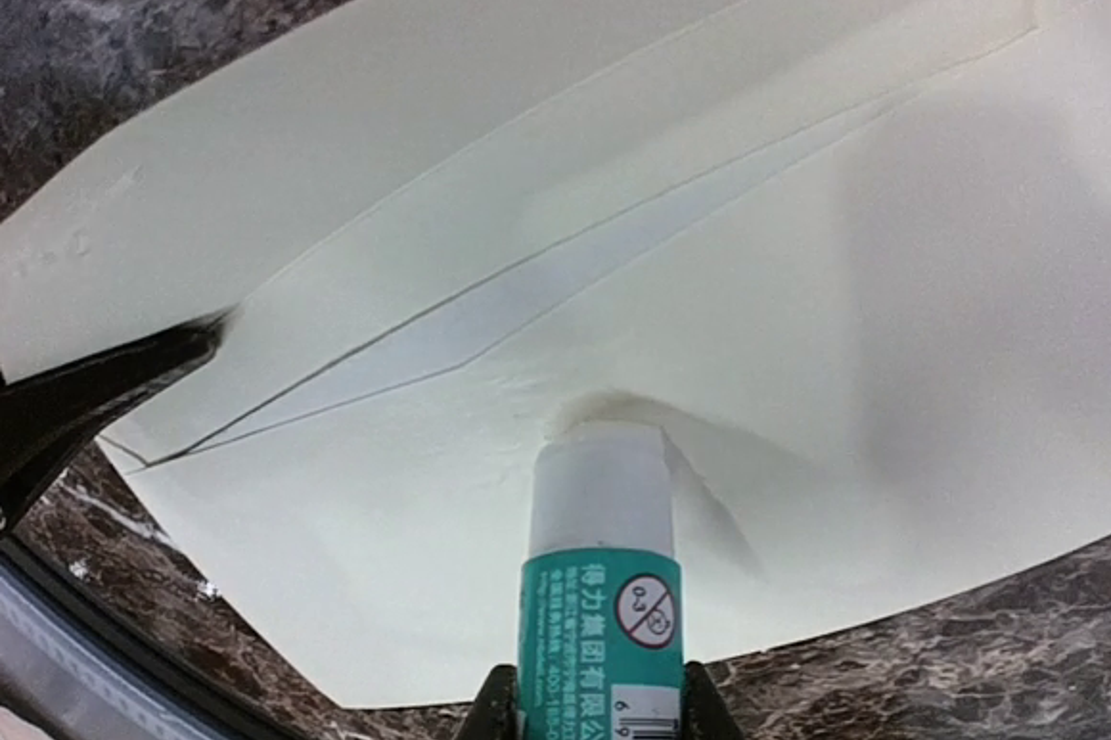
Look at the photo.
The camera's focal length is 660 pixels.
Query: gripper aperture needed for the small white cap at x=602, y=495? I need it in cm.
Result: 2 cm
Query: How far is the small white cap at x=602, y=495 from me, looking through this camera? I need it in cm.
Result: 9 cm
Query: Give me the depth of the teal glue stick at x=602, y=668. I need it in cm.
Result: 7 cm
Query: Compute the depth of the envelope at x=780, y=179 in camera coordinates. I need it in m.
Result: 0.08 m
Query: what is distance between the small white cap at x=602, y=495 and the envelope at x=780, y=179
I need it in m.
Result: 0.05 m
